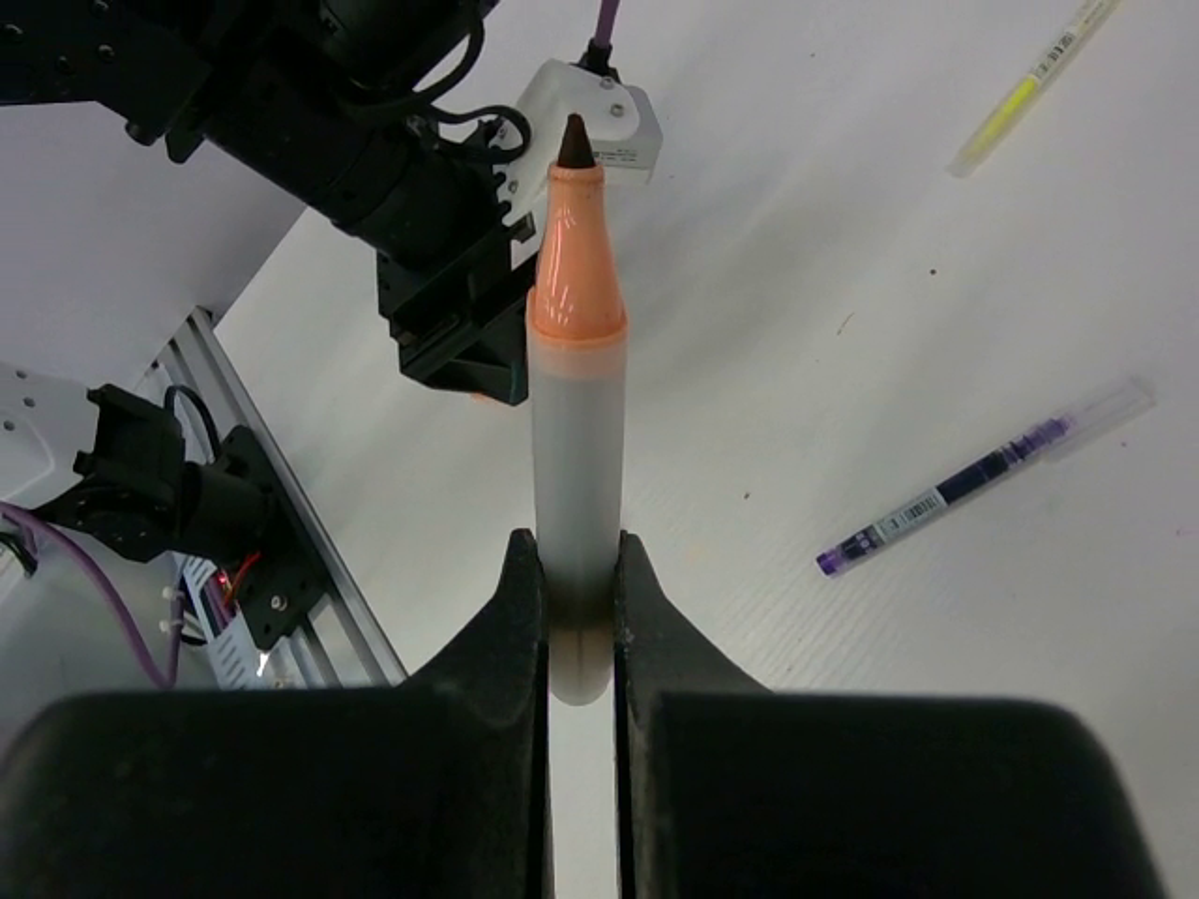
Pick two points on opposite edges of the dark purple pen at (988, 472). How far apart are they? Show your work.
Real size ≈ 14.4 cm
Edges: (817, 565), (1143, 389)
Apparent size = √((1143 − 817)² + (565 − 389)²) = 370 px
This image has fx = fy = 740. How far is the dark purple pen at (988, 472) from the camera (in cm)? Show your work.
Depth = focal length × real size / apparent size = 740 × 14.4 / 370 = 28.8 cm
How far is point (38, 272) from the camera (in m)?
0.639
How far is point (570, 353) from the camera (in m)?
0.096
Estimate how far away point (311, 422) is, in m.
0.562
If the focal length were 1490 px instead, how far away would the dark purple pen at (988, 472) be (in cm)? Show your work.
Depth = focal length × real size / apparent size = 1490 × 14.4 / 370 = 58.0 cm
